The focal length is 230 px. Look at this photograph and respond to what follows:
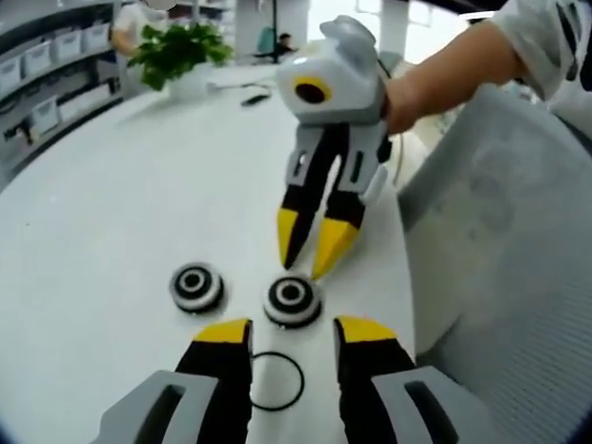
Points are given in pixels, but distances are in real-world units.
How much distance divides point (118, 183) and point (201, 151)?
0.155m

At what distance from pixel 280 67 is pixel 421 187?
21.1cm

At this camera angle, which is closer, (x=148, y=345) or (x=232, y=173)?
(x=148, y=345)

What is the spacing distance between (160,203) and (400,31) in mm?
5384

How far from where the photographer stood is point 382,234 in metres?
0.230

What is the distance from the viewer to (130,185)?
0.939 ft

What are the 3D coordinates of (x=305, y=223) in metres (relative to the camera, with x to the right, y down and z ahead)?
(0.008, 0.001, 0.194)

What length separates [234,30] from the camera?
10.148ft

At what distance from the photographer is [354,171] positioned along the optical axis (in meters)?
0.166

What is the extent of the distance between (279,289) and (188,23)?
3.738m

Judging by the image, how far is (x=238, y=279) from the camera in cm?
18.7

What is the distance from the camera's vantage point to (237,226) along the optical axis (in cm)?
23.2

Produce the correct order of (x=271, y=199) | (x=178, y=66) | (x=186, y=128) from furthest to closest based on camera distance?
(x=178, y=66) > (x=186, y=128) > (x=271, y=199)

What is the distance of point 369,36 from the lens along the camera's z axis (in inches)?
4.73

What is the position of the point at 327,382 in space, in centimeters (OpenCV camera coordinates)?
(2.2, 10.8, 12.8)

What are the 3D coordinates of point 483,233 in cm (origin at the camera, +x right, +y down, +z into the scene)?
(17.2, 1.3, 16.2)

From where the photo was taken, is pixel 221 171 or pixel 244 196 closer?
pixel 244 196

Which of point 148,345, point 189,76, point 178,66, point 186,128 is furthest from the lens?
point 189,76

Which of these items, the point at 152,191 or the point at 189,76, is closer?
the point at 152,191

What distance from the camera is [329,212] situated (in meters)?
0.171

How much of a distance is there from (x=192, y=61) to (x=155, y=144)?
0.379m

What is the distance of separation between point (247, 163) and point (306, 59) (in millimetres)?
214

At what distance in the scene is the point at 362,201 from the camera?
163 millimetres
